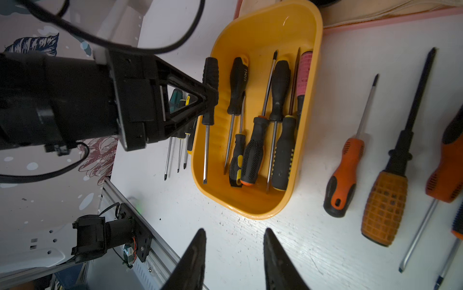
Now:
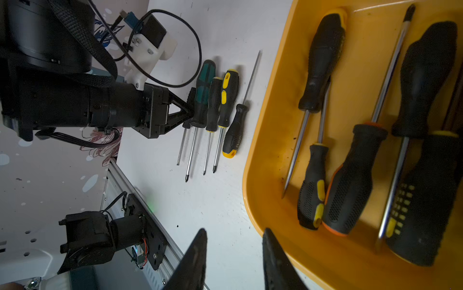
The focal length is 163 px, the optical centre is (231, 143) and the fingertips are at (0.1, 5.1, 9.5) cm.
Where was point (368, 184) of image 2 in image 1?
[259, 151]
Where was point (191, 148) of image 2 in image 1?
[168, 154]
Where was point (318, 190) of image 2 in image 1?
[238, 161]
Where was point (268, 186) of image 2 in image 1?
[214, 167]
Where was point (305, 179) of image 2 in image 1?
[232, 157]
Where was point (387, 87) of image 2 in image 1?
[268, 95]
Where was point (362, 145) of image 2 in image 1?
[256, 128]
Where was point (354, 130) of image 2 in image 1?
[254, 120]
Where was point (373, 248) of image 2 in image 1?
[265, 190]
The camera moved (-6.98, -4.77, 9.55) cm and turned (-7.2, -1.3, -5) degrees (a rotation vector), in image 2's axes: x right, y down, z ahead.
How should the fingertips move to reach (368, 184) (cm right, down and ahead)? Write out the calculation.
Match in image 1: (259, 151)
Lens distortion: small
Corrected for the turn = (259, 151) rotated by (7.2, 1.3, 5) degrees = (263, 133)
Parallax in x = 263 − 368 = -105 px
Pixels from centre = 263 − 231 = 32 px
Depth = (focal length × move right − pixels from centre × move ahead) / parallax = (163 × (-6.98) − 32 × 9.55) / (-105) = (-1137.74 − 305.6) / (-105) = -1443.34 / (-105) = 13.7 cm
Right of the camera ≈ 11.5 cm
Down from the camera ≈ 3.2 cm
From the fingertips = (right, down, depth) − fingertips = (11.5, 3.2, 13.7) − (0.1, 5.1, 9.5) = (11.4, -1.9, 4.2) cm
Would closing now pinch that exact spot? no
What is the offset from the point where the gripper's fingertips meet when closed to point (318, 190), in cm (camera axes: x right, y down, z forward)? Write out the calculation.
Match in image 1: (238, 161)
Lens distortion: small
Corrected for the turn = (238, 161) rotated by (7.2, 1.3, 5) degrees = (241, 141)
Parallax in x = 241 − 318 = -77 px
Pixels from centre = 241 − 231 = 10 px
Depth = (focal length × move right − pixels from centre × move ahead) / parallax = (163 × (-6.98) − 10 × 9.55) / (-77) = (-1137.74 − 95.5) / (-77) = -1233.24 / (-77) = 16.0 cm
Right of the camera ≈ 8.6 cm
Down from the camera ≈ 4.3 cm
From the fingertips = (right, down, depth) − fingertips = (8.6, 4.3, 16.0) − (0.1, 5.1, 9.5) = (8.5, -0.8, 6.5) cm
Would closing now pinch that exact spot? no
